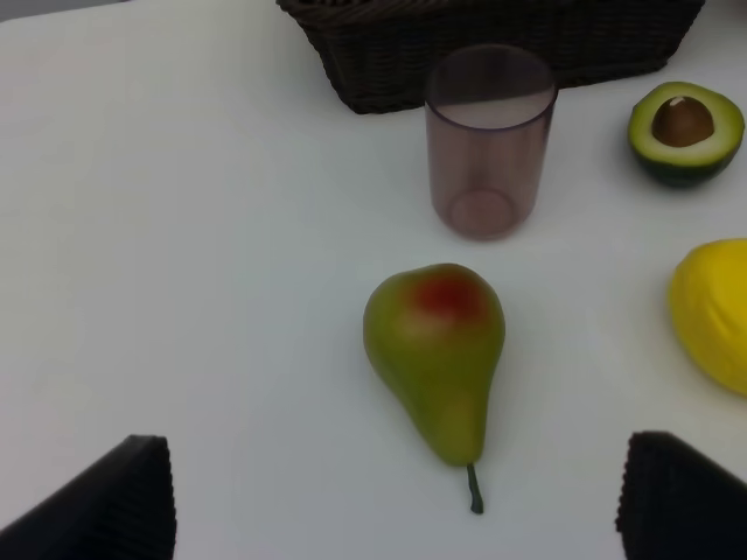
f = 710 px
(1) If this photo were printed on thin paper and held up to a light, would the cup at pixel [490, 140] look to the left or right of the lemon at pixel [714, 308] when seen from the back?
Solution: Right.
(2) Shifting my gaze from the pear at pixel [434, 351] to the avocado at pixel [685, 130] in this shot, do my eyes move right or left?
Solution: Right.
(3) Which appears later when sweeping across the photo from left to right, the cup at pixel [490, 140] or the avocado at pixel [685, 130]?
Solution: The avocado.
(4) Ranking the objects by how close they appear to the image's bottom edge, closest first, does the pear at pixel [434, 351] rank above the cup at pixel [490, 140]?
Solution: Yes.
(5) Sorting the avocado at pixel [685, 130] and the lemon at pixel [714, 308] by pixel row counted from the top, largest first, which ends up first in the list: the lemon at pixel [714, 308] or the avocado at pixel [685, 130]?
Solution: The lemon.
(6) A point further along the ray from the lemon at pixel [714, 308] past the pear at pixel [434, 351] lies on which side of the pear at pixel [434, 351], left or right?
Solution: Left.
